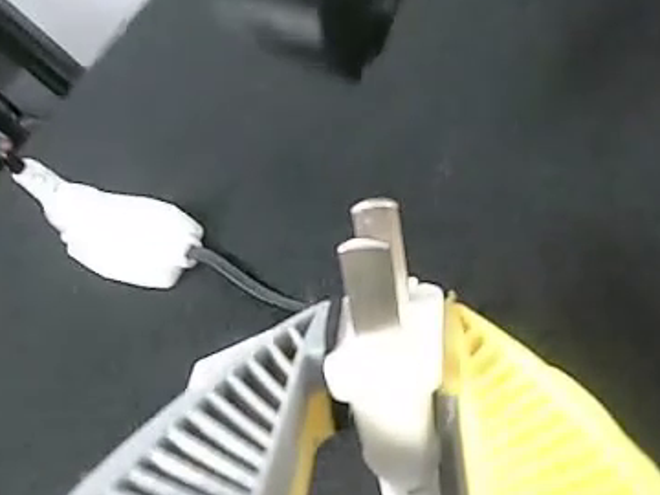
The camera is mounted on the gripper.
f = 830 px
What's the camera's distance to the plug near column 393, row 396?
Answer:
The camera is 11.2 cm from the plug near column 393, row 396.
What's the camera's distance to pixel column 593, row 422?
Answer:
The camera is 9.7 cm from pixel column 593, row 422.
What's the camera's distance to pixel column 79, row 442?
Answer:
The camera is 30.1 cm from pixel column 79, row 442.
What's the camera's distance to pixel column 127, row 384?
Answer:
The camera is 30.3 cm from pixel column 127, row 384.
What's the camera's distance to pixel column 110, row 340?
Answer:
The camera is 32.4 cm from pixel column 110, row 340.
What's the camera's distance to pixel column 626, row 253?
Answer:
The camera is 21.2 cm from pixel column 626, row 253.
